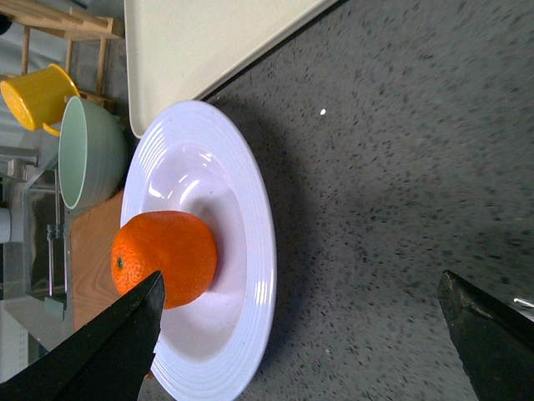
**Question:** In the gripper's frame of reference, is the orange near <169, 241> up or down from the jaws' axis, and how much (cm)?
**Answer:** 6.5 cm down.

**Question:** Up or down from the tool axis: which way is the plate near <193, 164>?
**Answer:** Down.

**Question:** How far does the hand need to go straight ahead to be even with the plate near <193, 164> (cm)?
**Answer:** 16.6 cm.

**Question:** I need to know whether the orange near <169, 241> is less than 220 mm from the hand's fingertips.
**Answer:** Yes.

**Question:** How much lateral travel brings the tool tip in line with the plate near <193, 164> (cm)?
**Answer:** 6.6 cm left.

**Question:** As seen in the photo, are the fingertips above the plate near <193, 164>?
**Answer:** No.

